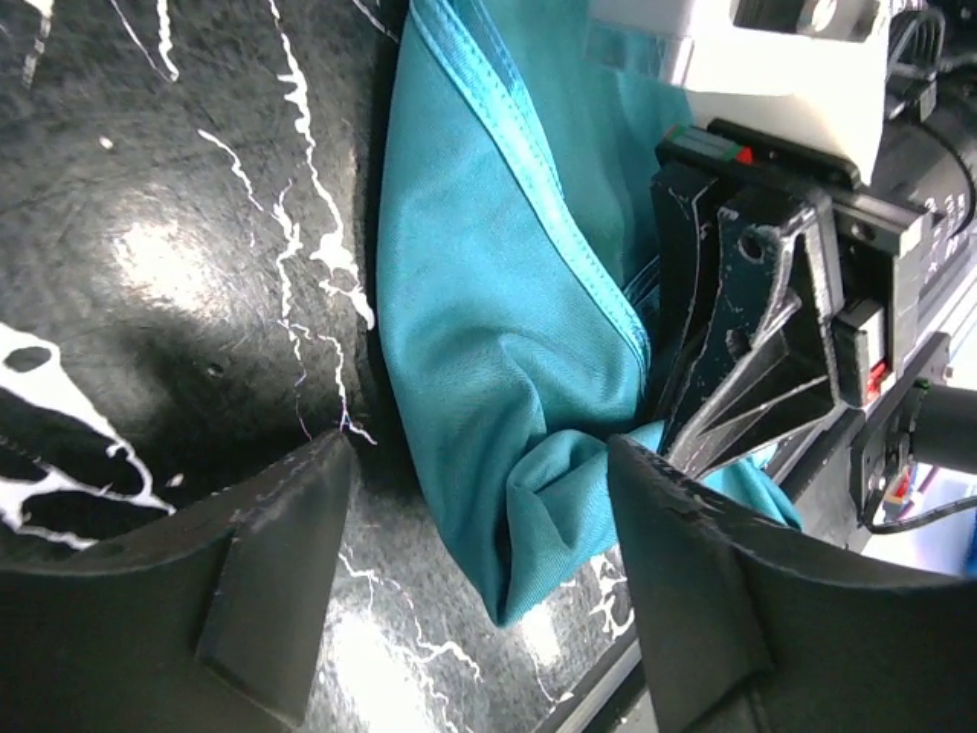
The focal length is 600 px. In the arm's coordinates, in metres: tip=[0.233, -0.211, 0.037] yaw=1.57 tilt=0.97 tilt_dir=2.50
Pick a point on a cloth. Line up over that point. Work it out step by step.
Cloth: pixel (516, 220)
Going straight down, the gripper lands at: (438, 434)
Gap right in the image ≈ 0.029 m
Gap up in the image ≈ 0.059 m
Image right, in the arm's axes = (cos(yaw), sin(yaw)) = (cos(1.57), sin(1.57)) = (0.001, 1.000)
Image up, in the arm's axes = (-sin(yaw), cos(yaw)) = (-1.000, 0.001)
Move = gap right · image right + gap up · image up = 0.029 · (0.001, 1.000) + 0.059 · (-1.000, 0.001) = (-0.059, 0.029) m
Goal = tip + move = (0.233, -0.211) + (-0.059, 0.029) = (0.174, -0.182) m
Length of the move = √((-0.059)² + 0.029²) = 0.066 m
Lined up to begin with (within 0.02 m)? 0.066 ≥ 0.02, so no
